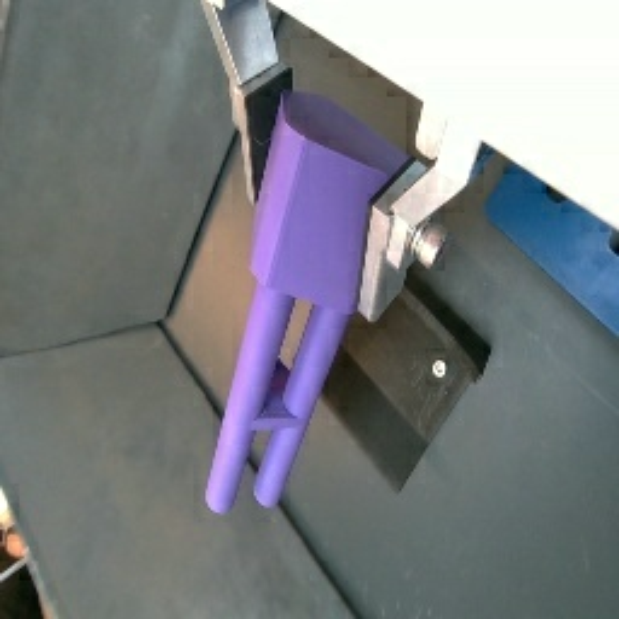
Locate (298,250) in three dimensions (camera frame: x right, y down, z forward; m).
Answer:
(-0.001, -0.014, 0.120)

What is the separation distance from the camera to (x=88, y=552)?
1.229 feet

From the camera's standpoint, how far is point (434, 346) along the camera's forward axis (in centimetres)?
30.1

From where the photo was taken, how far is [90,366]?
45.1 centimetres

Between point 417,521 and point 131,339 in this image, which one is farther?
point 131,339

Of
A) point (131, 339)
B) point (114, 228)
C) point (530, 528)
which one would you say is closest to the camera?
point (530, 528)

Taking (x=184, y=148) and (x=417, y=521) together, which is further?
(x=184, y=148)

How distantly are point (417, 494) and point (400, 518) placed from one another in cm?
2.5

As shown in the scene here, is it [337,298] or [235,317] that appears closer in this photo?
[337,298]

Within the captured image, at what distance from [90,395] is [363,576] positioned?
1.101 ft

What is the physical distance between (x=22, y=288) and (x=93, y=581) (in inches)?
9.95

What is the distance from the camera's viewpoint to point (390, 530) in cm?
33.9

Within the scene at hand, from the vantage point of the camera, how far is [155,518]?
1.263 feet

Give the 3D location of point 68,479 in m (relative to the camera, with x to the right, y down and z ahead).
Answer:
(-0.251, 0.137, 0.401)

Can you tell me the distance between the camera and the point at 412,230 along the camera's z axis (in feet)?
0.325

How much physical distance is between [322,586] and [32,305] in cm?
39.7

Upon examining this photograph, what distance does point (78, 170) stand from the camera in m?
0.384

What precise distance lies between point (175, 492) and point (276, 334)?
31.5 cm

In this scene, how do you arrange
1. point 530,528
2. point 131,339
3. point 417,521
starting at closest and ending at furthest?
point 530,528 < point 417,521 < point 131,339

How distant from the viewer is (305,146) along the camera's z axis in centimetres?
10.8

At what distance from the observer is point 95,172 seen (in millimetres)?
387

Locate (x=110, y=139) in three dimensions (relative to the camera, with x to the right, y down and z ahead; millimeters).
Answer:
(-193, -129, 376)

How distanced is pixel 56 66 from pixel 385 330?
35.1cm
